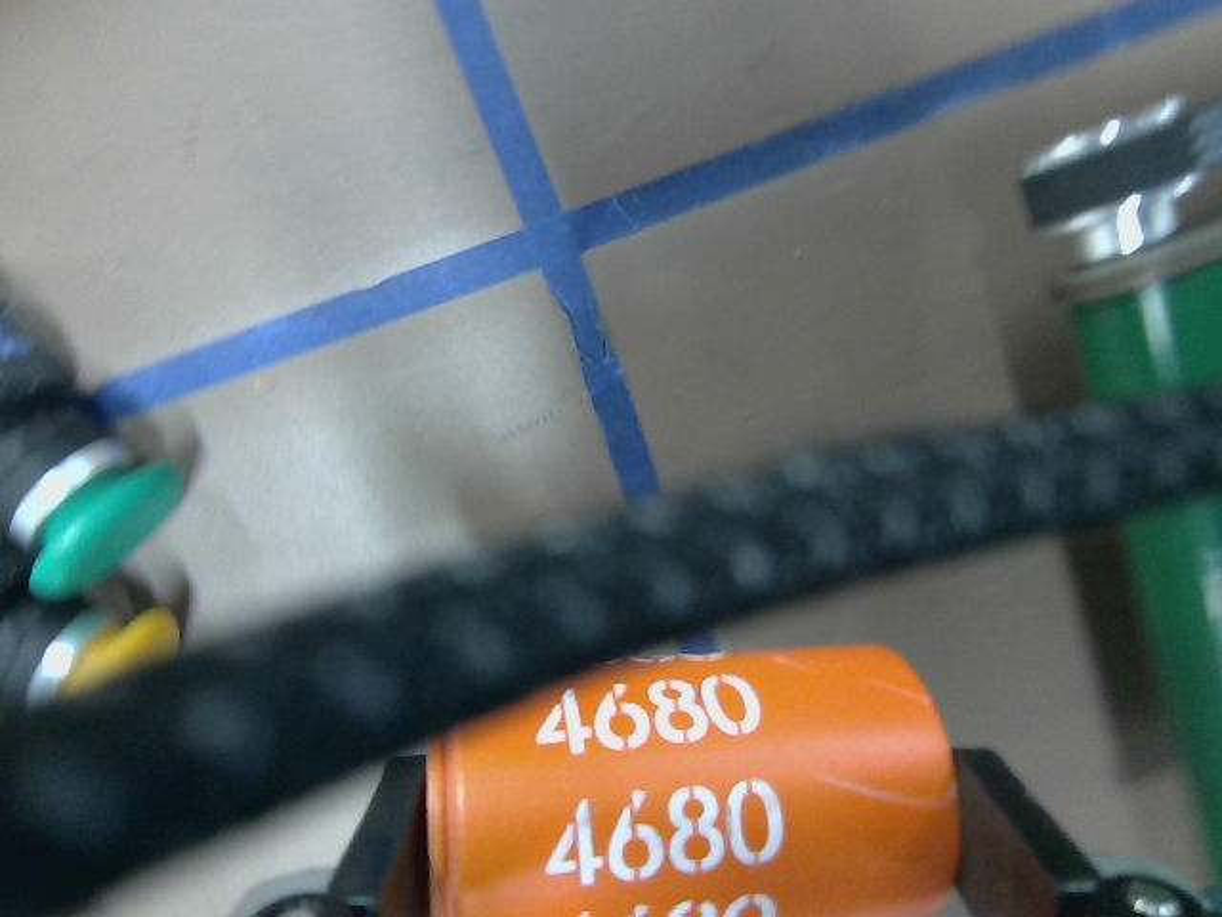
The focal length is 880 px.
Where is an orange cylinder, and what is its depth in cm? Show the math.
Position in the image: (753, 784)
Edge pixels: (428, 782), (953, 782)
Span in pixels = 953 - 428 = 525 px
Actual span ≈ 7.7 cm
Depth = focal length × actual span / span in pixels = 880 × 7.7 / 525 = 12.9 cm
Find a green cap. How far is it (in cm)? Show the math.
Position in the image: (86, 539)
Edge pixels: (70, 496), (128, 554)
Span in pixels = √((128 - 70)² + (554 - 496)²) = 82 px
Actual span ≈ 2.1 cm
Depth = focal length × actual span / span in pixels = 880 × 2.1 / 82 = 22.5 cm
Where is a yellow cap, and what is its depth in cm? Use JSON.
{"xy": [111, 648], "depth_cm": 22.8}
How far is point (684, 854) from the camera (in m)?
0.12
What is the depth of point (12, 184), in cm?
22.3
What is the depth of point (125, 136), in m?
0.22
